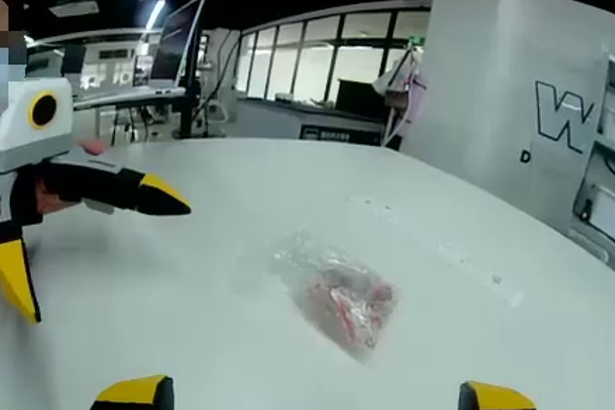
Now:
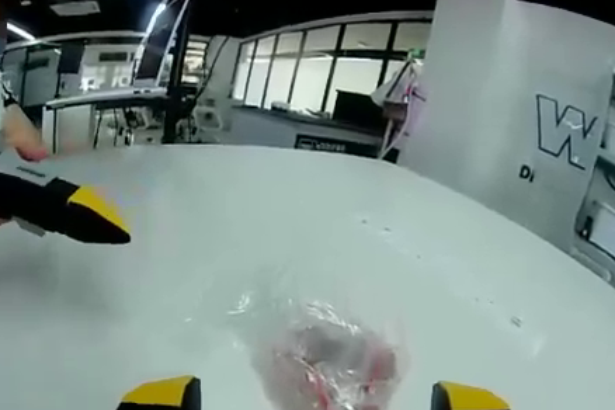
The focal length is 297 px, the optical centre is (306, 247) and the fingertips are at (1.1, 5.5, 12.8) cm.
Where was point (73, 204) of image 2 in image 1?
[145, 186]
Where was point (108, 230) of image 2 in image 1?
[174, 205]
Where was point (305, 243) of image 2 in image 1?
[321, 218]
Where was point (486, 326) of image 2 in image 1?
[484, 299]
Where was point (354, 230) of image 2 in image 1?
[359, 210]
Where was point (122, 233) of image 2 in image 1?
[185, 207]
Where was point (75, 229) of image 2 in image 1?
[143, 206]
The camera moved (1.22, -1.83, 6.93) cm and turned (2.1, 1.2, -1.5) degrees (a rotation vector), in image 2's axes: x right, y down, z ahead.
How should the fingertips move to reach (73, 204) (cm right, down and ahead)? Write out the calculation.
Same point in image 1: (145, 186)
Lens distortion: too large to triangulate
Depth ≈ 13.9 cm
Right of the camera ≈ -14.2 cm
Down from the camera ≈ -2.7 cm
From the fingertips = (right, down, depth) - fingertips = (-14.2, -2.7, 13.9) - (1.1, 5.5, 12.8) = (-15.3, -8.2, 1.1) cm
Between the fingers? no
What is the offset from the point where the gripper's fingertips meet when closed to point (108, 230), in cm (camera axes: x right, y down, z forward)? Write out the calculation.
Same point in image 1: (174, 205)
Lens distortion: too large to triangulate
Depth ≈ 14.9 cm
Right of the camera ≈ -11.8 cm
Down from the camera ≈ -1.0 cm
From the fingertips = (right, down, depth) - fingertips = (-11.8, -1.0, 14.9) - (1.1, 5.5, 12.8) = (-12.9, -6.5, 2.1) cm
Between the fingers? no
